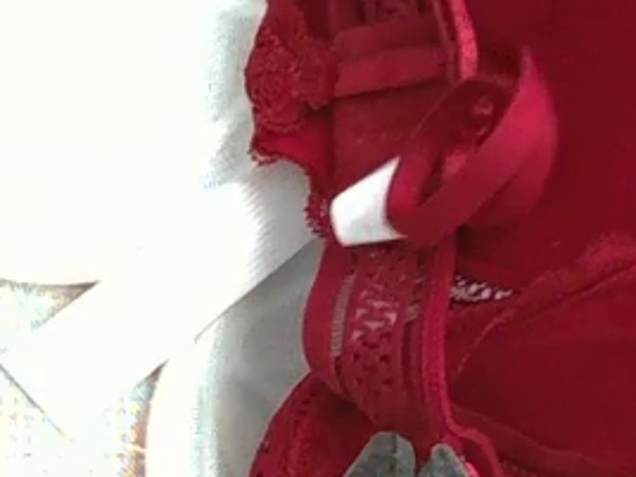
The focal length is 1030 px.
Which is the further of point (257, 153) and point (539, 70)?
point (257, 153)

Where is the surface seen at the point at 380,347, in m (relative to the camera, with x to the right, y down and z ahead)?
(0.013, 0.022, 0.209)

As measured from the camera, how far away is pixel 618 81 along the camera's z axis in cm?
20.2

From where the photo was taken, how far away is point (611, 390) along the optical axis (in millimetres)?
205

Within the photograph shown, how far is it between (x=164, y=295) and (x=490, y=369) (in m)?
0.076

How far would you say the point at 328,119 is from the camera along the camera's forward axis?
0.799 ft

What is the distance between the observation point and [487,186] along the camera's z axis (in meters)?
0.198

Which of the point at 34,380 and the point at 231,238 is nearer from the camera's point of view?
the point at 34,380

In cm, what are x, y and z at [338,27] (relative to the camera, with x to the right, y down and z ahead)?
(0.5, -4.7, 23.9)

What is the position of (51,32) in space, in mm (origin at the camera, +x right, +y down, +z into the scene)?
(-57, -44, 236)

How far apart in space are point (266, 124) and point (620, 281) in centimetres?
9.1

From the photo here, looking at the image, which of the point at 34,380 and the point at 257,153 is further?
the point at 257,153

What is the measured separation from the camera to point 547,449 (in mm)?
209

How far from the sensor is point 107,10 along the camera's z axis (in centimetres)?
24.8

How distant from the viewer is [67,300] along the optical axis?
0.231 m

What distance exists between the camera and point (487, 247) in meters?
0.213

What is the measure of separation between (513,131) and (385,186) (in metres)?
0.030

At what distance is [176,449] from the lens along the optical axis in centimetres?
22.9

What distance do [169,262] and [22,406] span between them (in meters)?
0.046

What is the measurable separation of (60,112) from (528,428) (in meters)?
0.121

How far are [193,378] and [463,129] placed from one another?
85mm
